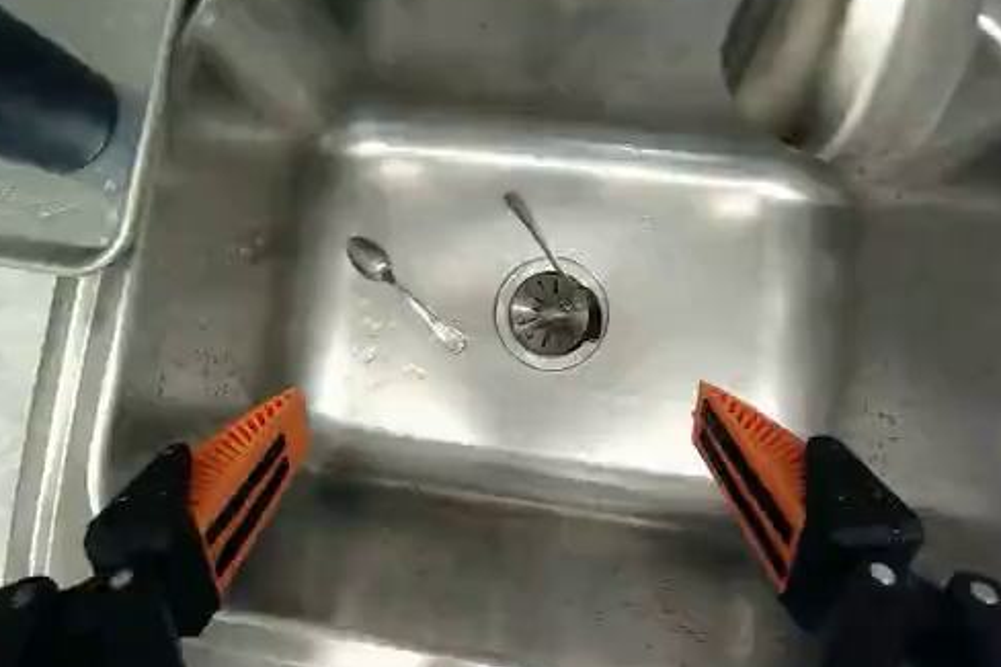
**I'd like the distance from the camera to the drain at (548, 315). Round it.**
I'd say 50 centimetres.

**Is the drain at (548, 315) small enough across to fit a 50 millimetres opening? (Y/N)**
N.

